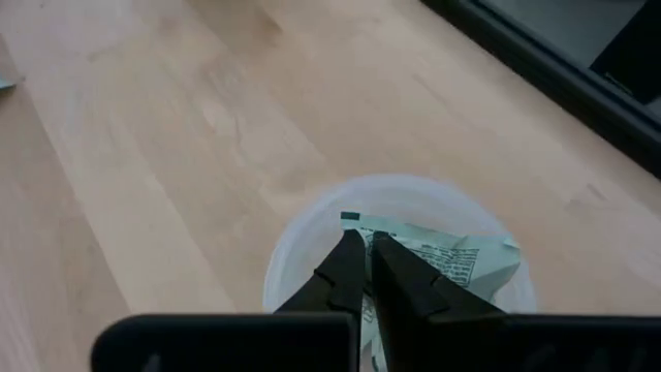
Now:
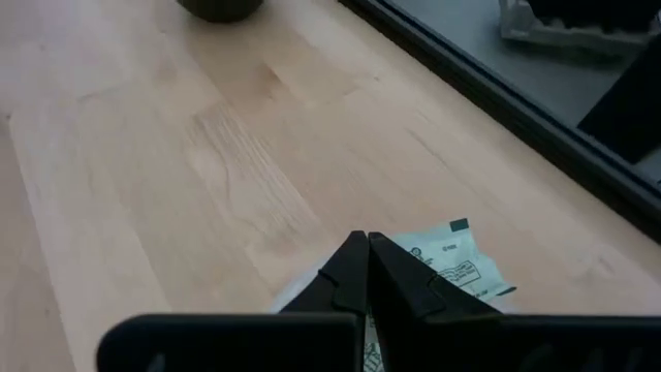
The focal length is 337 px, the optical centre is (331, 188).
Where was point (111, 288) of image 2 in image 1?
[140, 229]
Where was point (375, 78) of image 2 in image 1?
[377, 20]
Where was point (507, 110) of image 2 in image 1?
[510, 47]
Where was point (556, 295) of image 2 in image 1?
[549, 221]
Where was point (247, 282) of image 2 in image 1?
[262, 219]
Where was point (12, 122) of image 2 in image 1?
[28, 81]
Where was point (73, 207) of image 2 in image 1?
[97, 158]
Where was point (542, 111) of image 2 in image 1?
[545, 46]
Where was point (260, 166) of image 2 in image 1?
[267, 113]
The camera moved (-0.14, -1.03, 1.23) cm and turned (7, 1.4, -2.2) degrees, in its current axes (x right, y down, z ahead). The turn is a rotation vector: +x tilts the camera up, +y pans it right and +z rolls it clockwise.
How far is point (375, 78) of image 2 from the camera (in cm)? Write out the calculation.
Match in image 1: (377, 20)
Lens distortion: small
With the camera's turn undone = (377, 20) rotated by (-7, -1.4, 2.2) degrees = (372, 71)
Shift in y = 71 - 78 = -7 px, too small to triangulate
Estimated depth ~ 27.9 cm
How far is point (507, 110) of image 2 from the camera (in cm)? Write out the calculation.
Match in image 1: (510, 47)
Lens distortion: small
With the camera's turn undone = (510, 47) rotated by (-7, -1.4, 2.2) degrees = (497, 101)
Shift in x = 497 - 507 = -10 px
Pixels from centre = 497 - 331 = 166 px
Depth = (focal length * move right - pixels from centre * move ahead) / shift = (337 * (-0.14) - 166 * 1.23) / (-10) = (-47.18 - 204.18) / (-10) = -251.36 / (-10) = 25.1 cm
